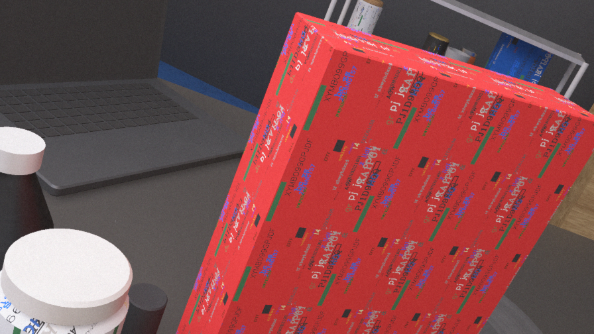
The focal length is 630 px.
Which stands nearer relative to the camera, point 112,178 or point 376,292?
point 376,292

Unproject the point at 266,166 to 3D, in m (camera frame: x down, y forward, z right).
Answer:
(-0.001, 0.335, -0.016)

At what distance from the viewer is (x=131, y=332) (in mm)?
423

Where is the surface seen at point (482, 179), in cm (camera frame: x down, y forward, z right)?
(0.8, 36.7, 10.9)

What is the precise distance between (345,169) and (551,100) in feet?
0.478

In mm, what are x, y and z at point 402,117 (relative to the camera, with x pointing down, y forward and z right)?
(-25, 323, 54)

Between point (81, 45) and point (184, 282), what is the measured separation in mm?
417

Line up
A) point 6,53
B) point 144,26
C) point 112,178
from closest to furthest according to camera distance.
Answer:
point 112,178 < point 6,53 < point 144,26

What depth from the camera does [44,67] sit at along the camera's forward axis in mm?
804

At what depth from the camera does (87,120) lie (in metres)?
0.761

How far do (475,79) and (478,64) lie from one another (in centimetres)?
263.0

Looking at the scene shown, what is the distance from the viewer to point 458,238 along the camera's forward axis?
387 millimetres

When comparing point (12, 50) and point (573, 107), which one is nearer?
point (573, 107)

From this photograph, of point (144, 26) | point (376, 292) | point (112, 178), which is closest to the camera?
point (376, 292)

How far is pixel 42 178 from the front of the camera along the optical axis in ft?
2.047

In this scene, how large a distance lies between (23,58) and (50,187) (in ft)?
0.785

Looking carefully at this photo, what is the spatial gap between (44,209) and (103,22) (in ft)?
1.807

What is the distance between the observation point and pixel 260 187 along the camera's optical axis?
33.8 cm

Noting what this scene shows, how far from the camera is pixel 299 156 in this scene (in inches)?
12.36

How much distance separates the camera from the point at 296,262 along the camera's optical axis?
1.151 feet

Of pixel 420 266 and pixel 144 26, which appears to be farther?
pixel 144 26

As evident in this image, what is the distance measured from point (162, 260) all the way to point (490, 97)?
37.0cm

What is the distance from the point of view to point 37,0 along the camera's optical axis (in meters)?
0.764
